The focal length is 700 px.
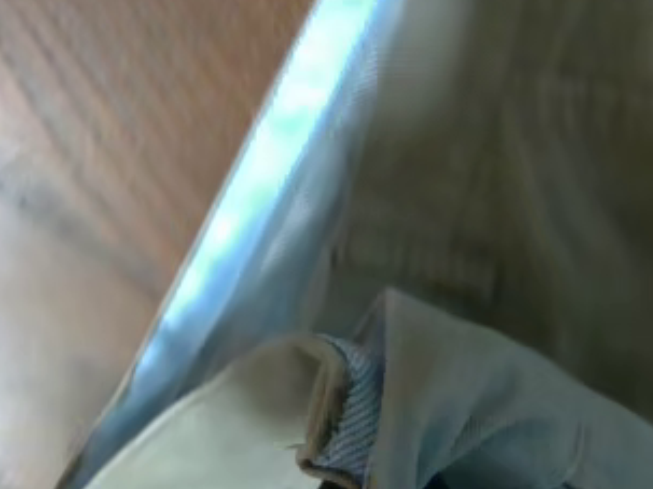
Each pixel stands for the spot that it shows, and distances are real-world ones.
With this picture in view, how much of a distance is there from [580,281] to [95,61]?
162mm

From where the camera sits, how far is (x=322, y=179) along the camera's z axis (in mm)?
207

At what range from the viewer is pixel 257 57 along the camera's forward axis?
19.7 cm

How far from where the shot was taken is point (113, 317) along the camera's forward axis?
20.7 centimetres

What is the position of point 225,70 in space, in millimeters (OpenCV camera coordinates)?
(-27, -48, 196)

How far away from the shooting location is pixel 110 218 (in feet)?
0.657

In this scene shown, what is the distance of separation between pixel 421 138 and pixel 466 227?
0.031 meters

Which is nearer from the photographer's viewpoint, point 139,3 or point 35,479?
point 139,3

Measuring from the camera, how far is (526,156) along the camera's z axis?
21.6 centimetres

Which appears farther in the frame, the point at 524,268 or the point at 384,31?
the point at 524,268

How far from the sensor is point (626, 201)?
22.5 centimetres

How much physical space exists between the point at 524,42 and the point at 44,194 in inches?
5.71

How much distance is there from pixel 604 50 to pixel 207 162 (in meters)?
0.127

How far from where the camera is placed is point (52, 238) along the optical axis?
199 millimetres

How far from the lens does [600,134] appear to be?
219mm

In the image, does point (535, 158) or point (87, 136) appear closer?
point (87, 136)

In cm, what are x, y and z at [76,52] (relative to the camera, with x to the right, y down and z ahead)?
(-6.5, -5.0, 18.9)

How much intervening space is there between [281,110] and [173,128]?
0.030 meters

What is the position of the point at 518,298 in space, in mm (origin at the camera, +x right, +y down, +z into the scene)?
(63, 18, 224)

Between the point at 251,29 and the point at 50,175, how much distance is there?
0.067m

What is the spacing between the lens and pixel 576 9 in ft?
0.687
